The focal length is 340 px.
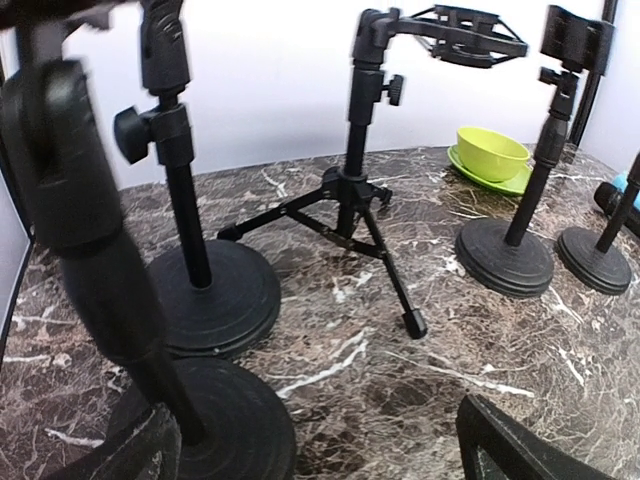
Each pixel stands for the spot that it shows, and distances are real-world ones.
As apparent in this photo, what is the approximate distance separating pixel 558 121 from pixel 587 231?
0.209 m

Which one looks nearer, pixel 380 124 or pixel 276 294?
pixel 276 294

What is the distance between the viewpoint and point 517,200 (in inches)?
16.27

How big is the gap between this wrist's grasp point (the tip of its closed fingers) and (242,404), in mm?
88

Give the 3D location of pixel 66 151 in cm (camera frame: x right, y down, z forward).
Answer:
(-4.7, -1.7, 5.2)

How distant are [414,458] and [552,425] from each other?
0.106 meters

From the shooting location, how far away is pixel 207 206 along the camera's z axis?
351 millimetres

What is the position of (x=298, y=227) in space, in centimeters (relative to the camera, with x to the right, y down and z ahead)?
(-1.3, -1.3, 33.1)

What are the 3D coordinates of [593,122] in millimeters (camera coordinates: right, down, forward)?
(774, -327, 682)

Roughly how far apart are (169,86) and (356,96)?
12.2cm

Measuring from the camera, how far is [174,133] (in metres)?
0.160

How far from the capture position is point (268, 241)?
0.312m

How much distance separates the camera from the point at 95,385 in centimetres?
18.2

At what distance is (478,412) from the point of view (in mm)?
79

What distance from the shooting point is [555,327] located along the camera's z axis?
24.1cm

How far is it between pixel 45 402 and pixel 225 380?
134 mm

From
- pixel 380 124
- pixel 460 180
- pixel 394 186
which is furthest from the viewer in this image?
pixel 380 124

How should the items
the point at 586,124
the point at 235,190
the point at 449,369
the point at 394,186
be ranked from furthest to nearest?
the point at 586,124 > the point at 394,186 > the point at 235,190 > the point at 449,369

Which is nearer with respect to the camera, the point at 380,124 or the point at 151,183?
the point at 151,183

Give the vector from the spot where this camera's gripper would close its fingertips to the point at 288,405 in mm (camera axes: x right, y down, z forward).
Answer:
(-16, 44, 98)

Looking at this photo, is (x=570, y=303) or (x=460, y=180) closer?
(x=570, y=303)

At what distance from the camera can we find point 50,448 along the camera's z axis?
14.1 cm

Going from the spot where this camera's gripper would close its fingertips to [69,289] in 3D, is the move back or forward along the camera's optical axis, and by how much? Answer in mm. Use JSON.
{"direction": "back", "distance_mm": 25}

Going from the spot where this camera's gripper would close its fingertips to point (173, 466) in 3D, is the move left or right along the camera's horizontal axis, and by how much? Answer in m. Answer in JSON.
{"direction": "left", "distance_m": 0.045}

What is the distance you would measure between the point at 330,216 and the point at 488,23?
23.2 centimetres

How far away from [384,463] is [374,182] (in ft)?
1.053

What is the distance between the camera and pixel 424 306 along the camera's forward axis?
0.259 meters
